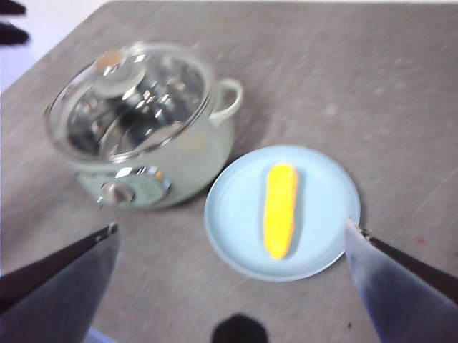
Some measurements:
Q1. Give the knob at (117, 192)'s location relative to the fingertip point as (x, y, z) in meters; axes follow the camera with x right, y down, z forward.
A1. (-0.148, 0.002, 0.272)

